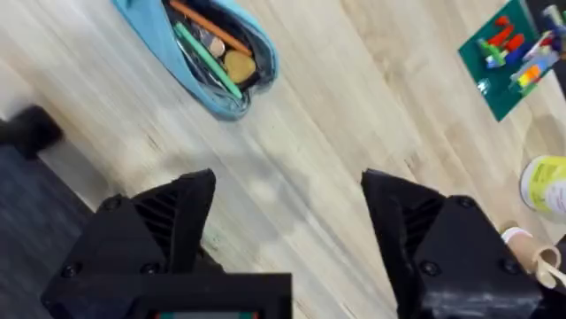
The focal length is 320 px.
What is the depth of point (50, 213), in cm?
118.2
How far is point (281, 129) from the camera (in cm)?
47.9
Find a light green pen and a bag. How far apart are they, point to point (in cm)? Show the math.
Light green pen: pixel (203, 53), depth ≈ 39.4 cm
Bag: pixel (144, 12), depth ≈ 35.4 cm
Gap in the image plane ≈ 6.3 cm
Depth gap = 39.4 − 35.4 = 4.0 cm
Total distance = √(gap in the image plane² + depth gap²) = √(6.3² + 4.0²) = 7.5 cm
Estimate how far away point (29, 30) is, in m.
0.379
